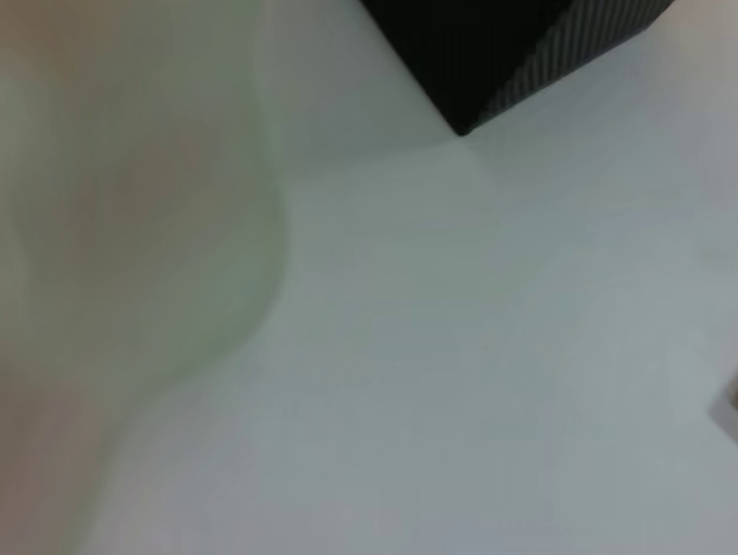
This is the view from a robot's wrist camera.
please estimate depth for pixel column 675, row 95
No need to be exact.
Its depth is about 29 cm.
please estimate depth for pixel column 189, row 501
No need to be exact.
Its depth is about 22 cm.
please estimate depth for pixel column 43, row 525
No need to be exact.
Its depth is about 22 cm.
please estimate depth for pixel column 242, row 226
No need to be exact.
Its depth is about 25 cm.
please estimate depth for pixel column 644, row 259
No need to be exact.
Its depth is about 27 cm.
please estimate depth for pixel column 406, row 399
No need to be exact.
Its depth is about 24 cm.
